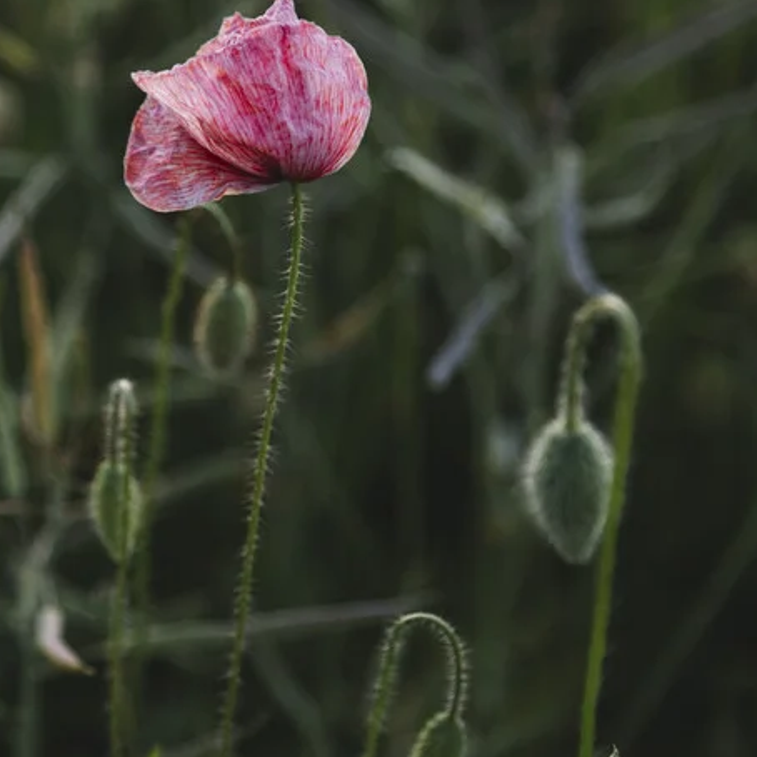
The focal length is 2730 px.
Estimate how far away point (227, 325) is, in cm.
51.0
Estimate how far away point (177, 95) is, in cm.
41.9
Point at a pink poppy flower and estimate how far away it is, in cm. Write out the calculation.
Position in the image: (247, 112)
Endpoints: (125, 170), (359, 59)
Span in the image = sqrt((359 - 125)**2 + (170 - 59)**2) = 259 px
Actual span ~ 4.0 cm
Depth = focal length * actual span / span in the image = 2730 * 4.0 / 259 = 42.2 cm
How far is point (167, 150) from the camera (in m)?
0.432
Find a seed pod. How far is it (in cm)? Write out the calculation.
Position in the image: (569, 486)
Endpoints: (564, 419), (572, 561)
Span in the image = sqrt((572 - 564)**2 + (561 - 419)**2) = 142 px
Actual span ~ 2.5 cm
Depth = focal length * actual span / span in the image = 2730 * 2.5 / 142 = 48.1 cm
